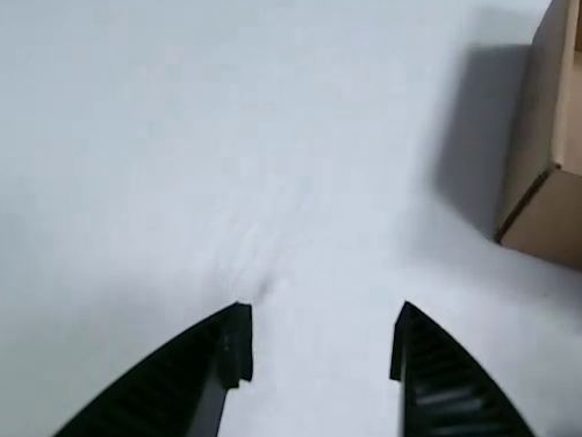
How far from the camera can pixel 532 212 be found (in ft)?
0.696

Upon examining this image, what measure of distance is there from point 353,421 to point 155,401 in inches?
4.10

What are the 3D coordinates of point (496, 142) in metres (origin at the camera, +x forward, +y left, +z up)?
(0.264, -0.102, 0.038)

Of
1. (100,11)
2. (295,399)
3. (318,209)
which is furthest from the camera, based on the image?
(100,11)

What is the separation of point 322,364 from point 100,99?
0.562ft

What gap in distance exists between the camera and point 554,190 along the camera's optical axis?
204mm

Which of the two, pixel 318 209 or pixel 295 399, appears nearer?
pixel 295 399

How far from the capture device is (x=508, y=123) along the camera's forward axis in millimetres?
273

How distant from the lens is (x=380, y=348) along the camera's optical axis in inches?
7.72

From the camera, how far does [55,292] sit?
7.89 inches

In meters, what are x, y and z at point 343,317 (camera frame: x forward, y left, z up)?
(0.202, -0.020, -0.038)

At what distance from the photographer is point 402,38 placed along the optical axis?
1.025ft

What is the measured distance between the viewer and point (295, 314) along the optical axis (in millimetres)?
201

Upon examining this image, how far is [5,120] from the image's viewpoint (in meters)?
0.250

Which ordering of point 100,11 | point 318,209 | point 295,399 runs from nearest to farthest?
1. point 295,399
2. point 318,209
3. point 100,11

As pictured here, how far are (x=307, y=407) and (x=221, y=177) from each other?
0.109m

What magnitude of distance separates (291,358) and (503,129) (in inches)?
6.48

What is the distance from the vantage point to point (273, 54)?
0.967 ft

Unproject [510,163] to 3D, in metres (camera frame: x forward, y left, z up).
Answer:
(0.251, -0.103, 0.026)

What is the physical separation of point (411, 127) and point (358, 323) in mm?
114

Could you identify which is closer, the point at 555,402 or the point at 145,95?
the point at 555,402

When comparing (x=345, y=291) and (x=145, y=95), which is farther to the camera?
(x=145, y=95)

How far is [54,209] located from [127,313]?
6.1 centimetres
